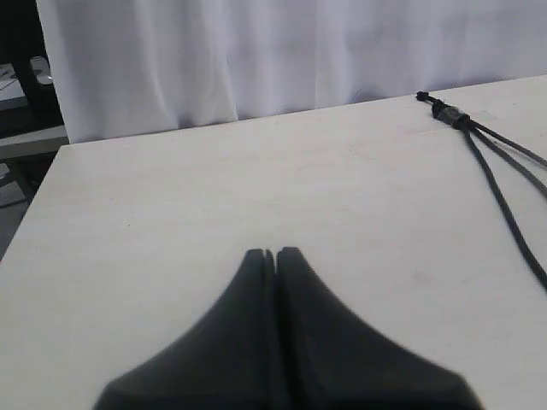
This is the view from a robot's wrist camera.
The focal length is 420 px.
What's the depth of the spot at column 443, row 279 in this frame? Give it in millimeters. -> 369 millimeters
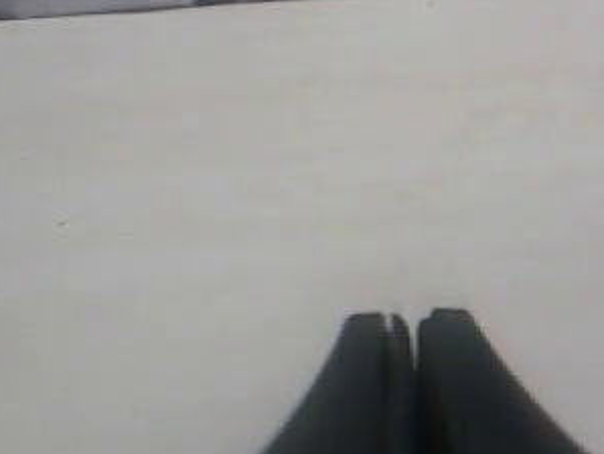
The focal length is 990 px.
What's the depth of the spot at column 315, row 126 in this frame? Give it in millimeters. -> 522 millimeters
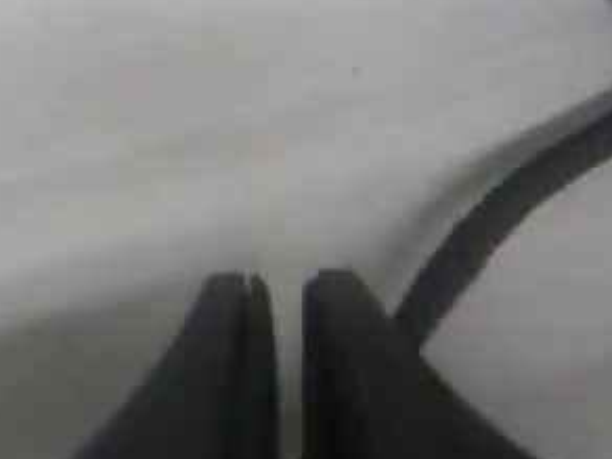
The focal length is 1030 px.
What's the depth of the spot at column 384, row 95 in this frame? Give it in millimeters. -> 181 millimeters
